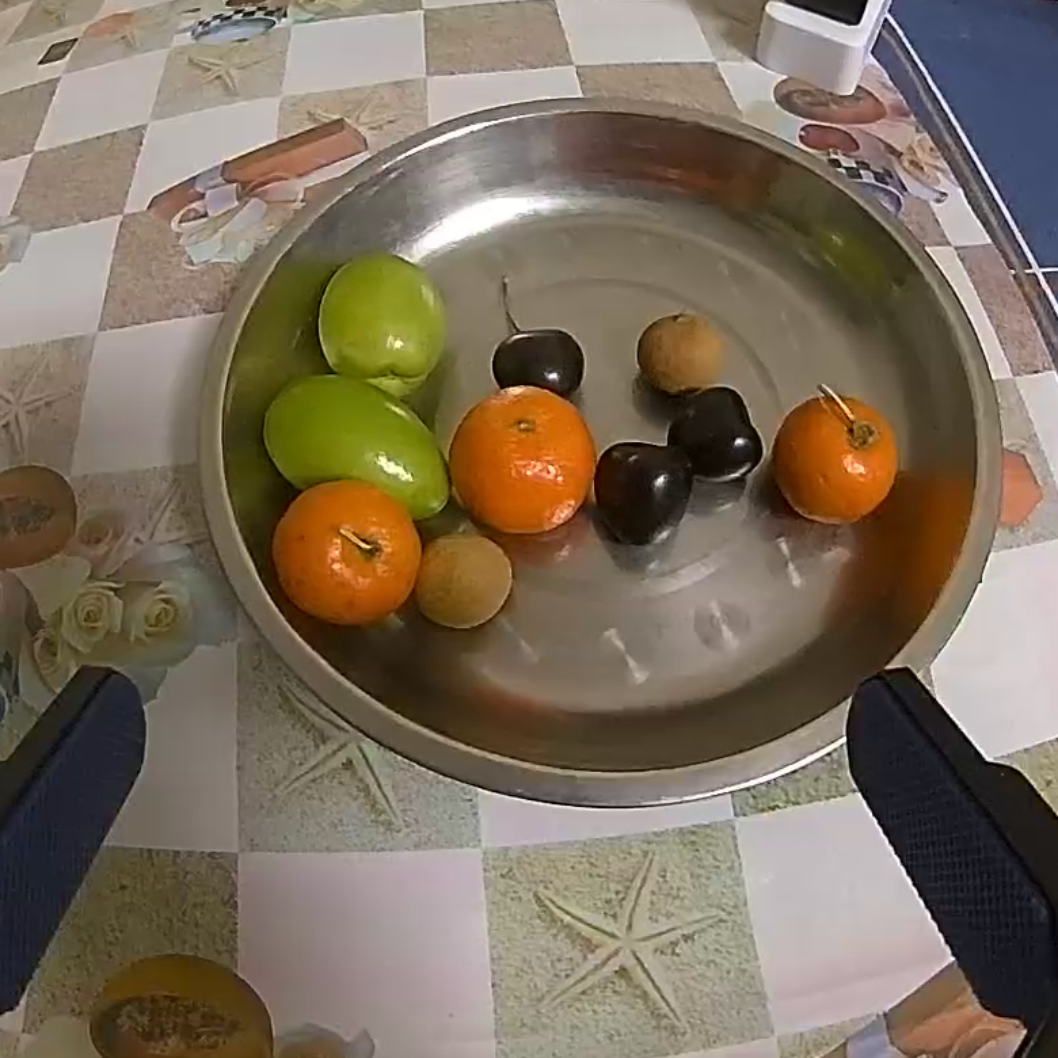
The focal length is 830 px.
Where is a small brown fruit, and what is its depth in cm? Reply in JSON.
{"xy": [460, 571], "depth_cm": 21.7}
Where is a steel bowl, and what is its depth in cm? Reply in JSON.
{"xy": [693, 663], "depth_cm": 22.0}
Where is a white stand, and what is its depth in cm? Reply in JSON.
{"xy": [821, 50], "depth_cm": 32.3}
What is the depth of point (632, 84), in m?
0.341
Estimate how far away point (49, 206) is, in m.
0.334
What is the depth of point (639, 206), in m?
0.297
